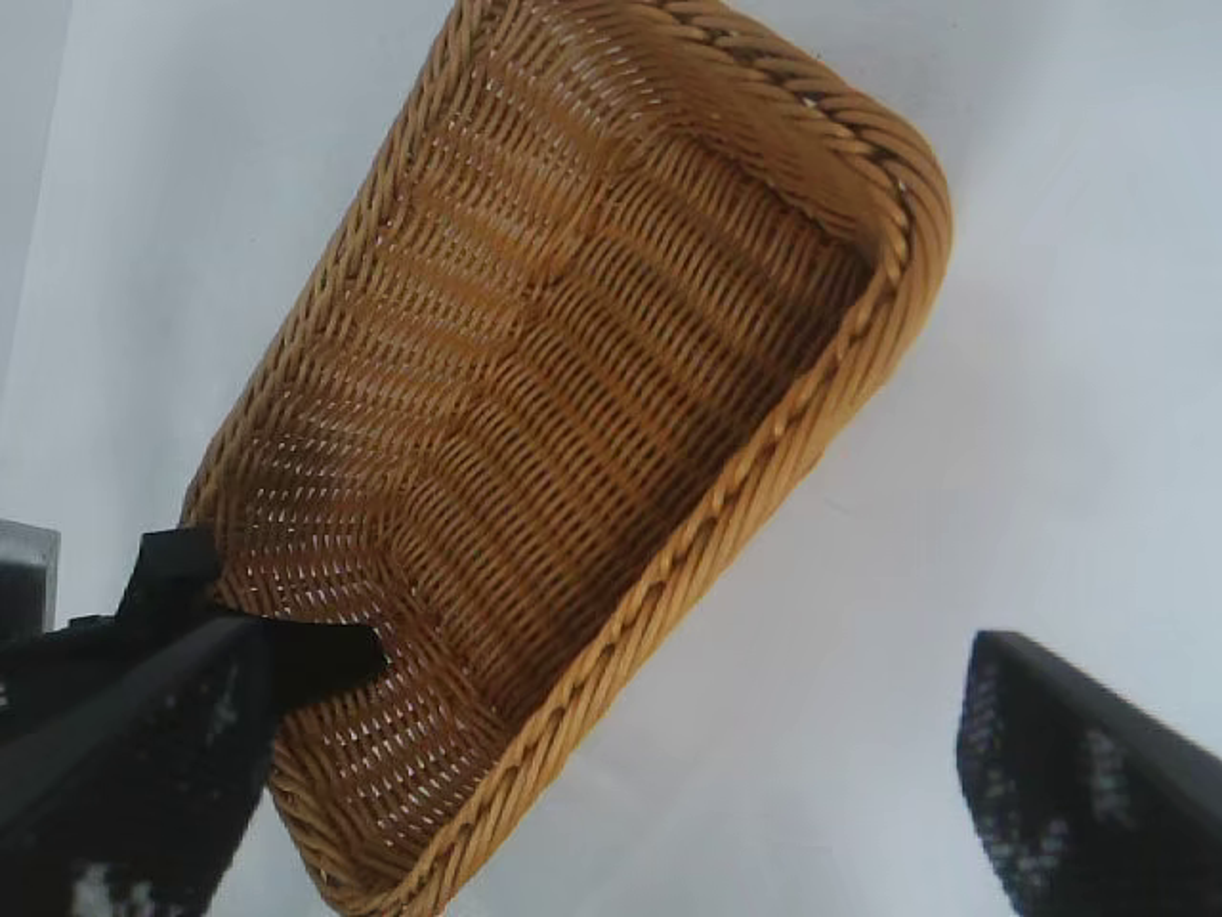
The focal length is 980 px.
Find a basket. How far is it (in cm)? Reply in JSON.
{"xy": [590, 440], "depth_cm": 36.4}
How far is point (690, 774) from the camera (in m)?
0.328
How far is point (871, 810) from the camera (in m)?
0.293
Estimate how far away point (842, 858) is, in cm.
29.6
